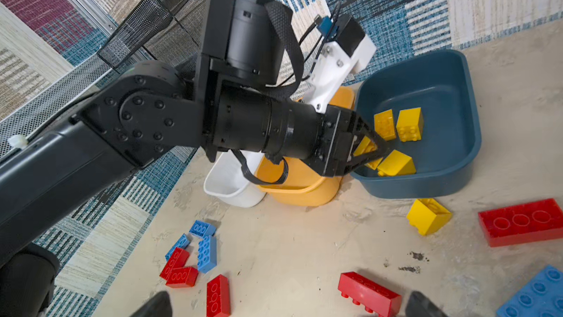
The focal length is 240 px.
### If this image had been mistakenly mirrored left-to-right, on which side of the yellow brick seen at (409, 121) would the blue brick seen at (553, 297) appear, left or right?
Left

### Panning a tight window horizontally from the yellow lego seen at (428, 216) toward the blue brick seen at (553, 297): is that a pan to the left or right?
Right

### If they were matching objects, which would take up fewer pixels in this wrist-camera shot, the blue brick seen at (553, 297) or the yellow brick seen at (409, 121)?
The yellow brick

### To crop the yellow brick seen at (409, 121) out of the photo while keeping the blue brick seen at (553, 297), which edge should you trim from: bottom or top?
Top

